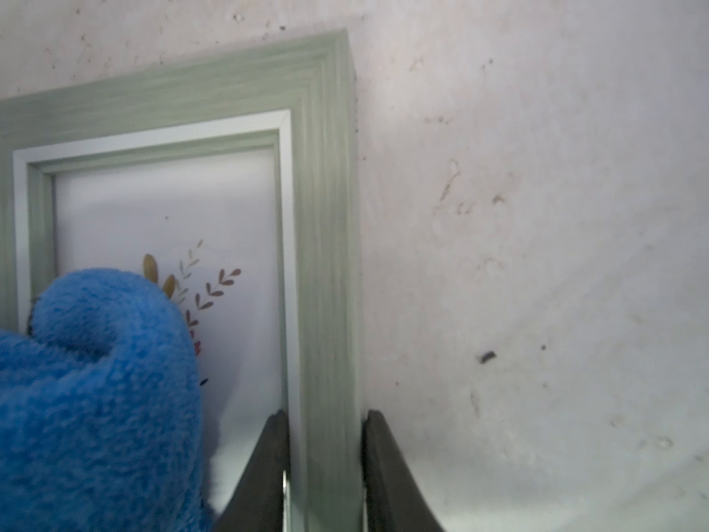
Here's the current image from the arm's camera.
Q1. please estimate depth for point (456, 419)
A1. 9.9 cm

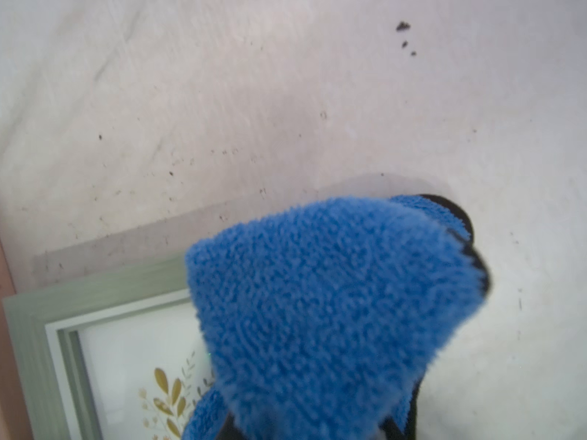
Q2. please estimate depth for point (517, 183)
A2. 12.2 cm

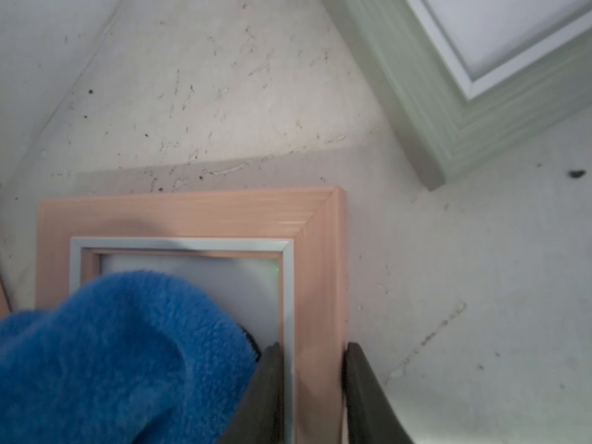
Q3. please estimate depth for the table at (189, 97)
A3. 12.5 cm

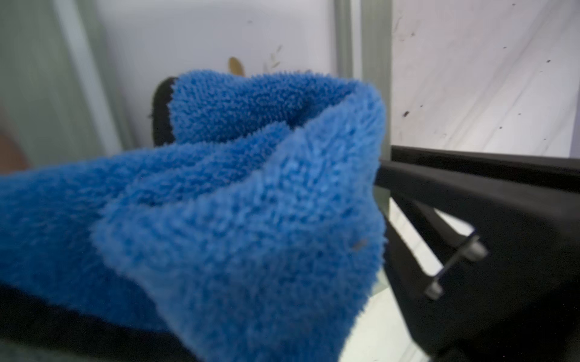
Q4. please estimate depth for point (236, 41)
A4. 8.8 cm

